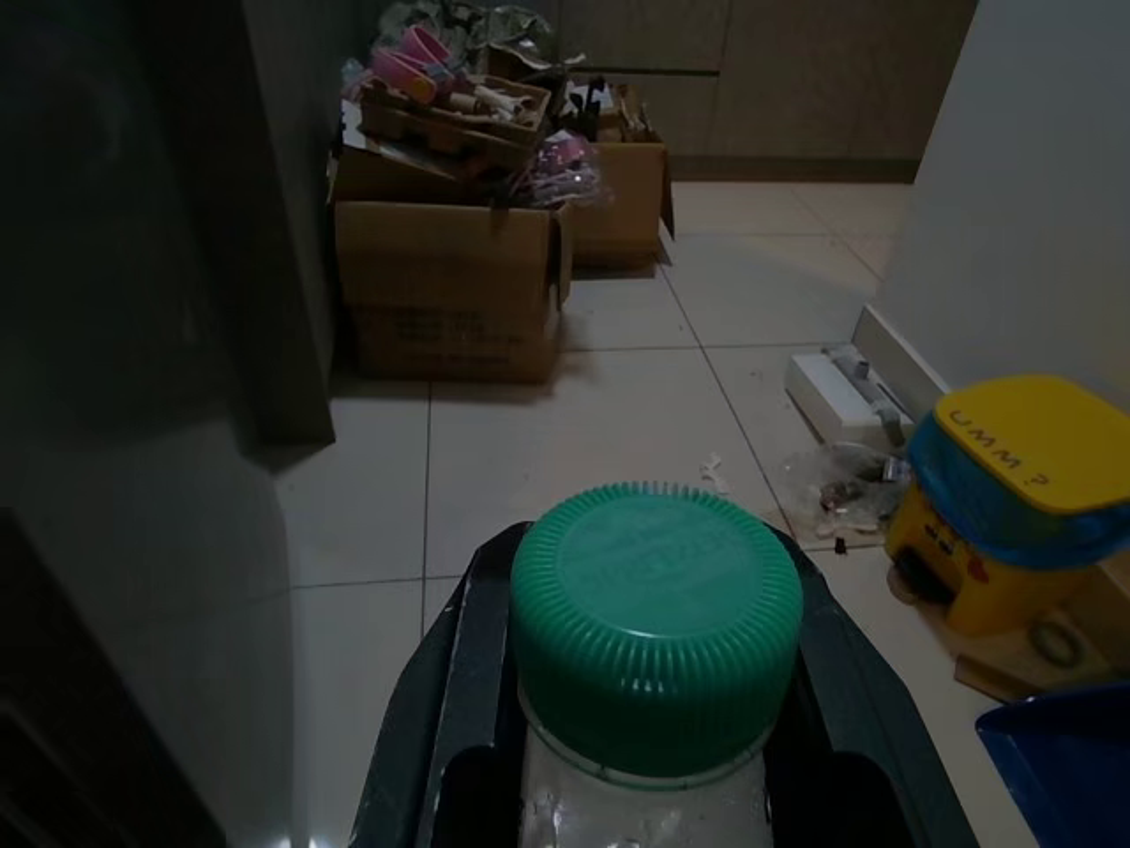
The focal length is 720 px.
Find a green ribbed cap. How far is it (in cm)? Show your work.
Position in the image: (657, 596)
Edges: (655, 484), (655, 776)
Size in the image = 776 − 484 = 292 px
True size ≈ 2.9 cm
Depth = focal length × true size / size in the image = 720 × 2.9 / 292 = 7.2 cm
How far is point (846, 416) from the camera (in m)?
1.16
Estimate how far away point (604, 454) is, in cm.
118.3
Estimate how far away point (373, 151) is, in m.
1.08
